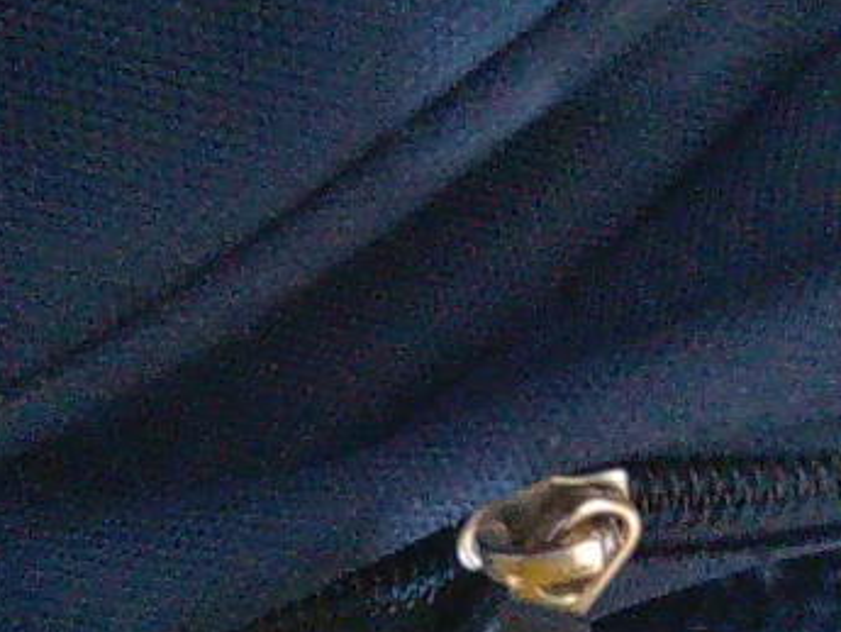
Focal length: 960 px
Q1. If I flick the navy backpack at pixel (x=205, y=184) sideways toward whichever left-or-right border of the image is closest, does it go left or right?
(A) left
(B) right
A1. A

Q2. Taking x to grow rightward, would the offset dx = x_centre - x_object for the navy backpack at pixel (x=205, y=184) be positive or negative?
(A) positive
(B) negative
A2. A

